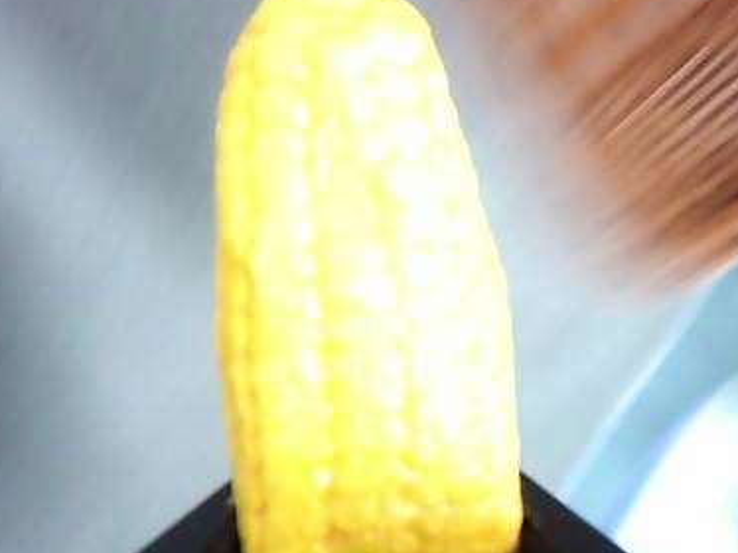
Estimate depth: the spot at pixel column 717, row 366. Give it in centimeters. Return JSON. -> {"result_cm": 46.5}
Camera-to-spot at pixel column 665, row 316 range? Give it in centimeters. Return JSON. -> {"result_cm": 44.8}
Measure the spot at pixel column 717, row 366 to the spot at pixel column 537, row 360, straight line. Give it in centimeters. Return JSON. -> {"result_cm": 12.4}
